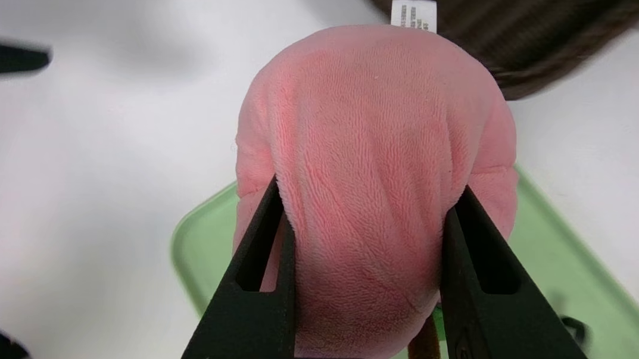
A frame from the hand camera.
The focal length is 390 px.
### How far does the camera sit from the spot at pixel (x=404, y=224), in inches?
3.5 in.

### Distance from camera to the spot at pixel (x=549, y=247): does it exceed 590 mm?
No.

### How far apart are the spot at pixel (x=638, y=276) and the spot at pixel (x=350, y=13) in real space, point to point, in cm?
31.6 cm.

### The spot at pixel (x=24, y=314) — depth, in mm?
324 mm.

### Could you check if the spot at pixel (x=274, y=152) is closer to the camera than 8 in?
Yes.

